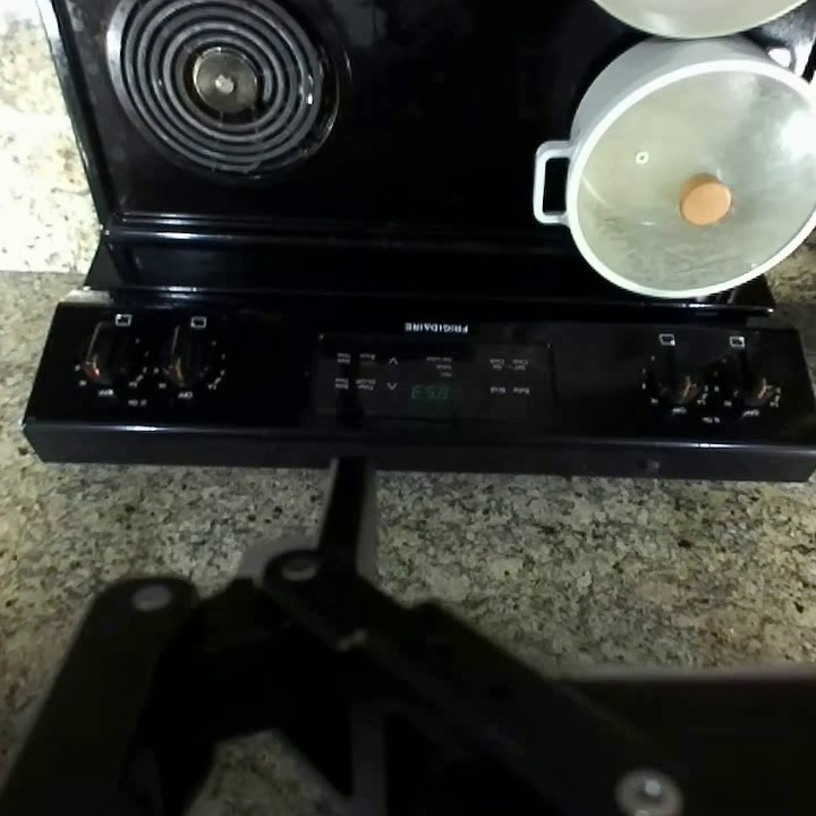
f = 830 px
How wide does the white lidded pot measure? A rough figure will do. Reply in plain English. Probably around 252 millimetres.
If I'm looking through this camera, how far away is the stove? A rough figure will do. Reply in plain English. 818 millimetres, roughly.
